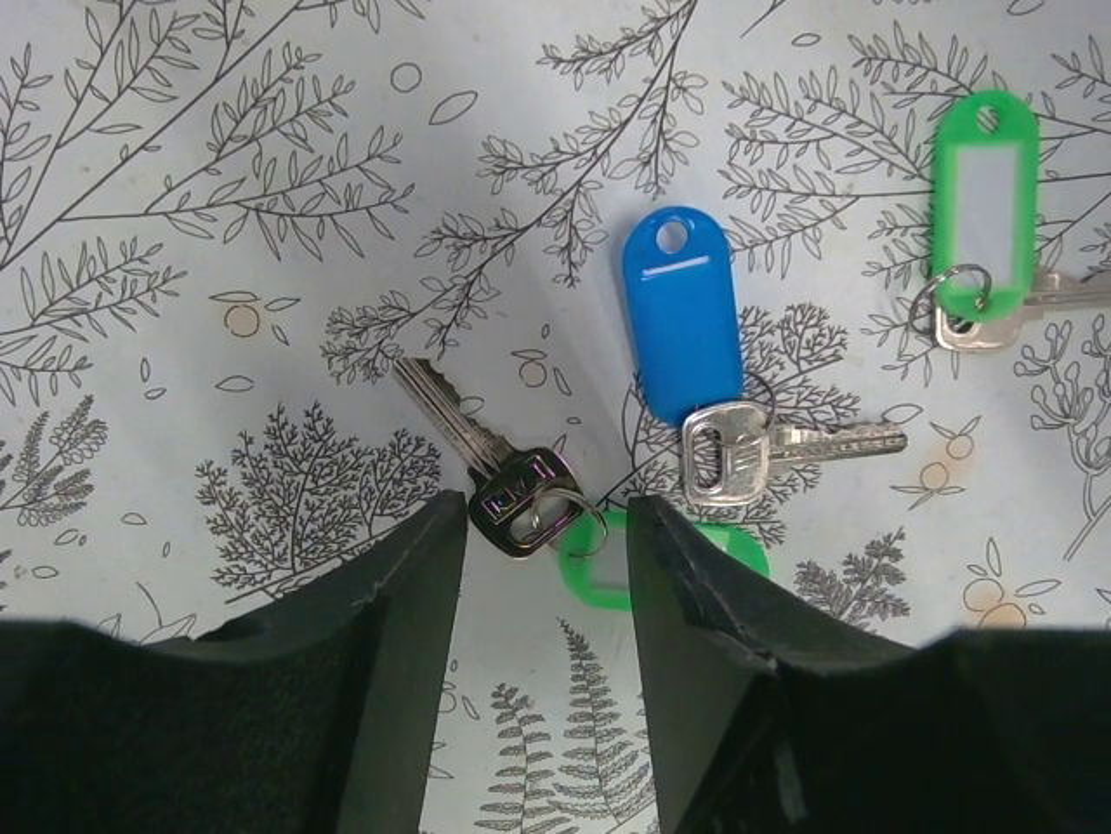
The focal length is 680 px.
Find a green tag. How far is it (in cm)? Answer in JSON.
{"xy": [985, 169], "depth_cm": 14.3}
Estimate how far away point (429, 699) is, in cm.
11.1
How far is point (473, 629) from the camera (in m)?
0.16
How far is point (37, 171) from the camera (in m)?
0.14
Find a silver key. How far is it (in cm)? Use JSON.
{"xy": [754, 452], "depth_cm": 15.2}
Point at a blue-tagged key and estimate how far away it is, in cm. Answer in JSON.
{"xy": [677, 270], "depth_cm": 13.8}
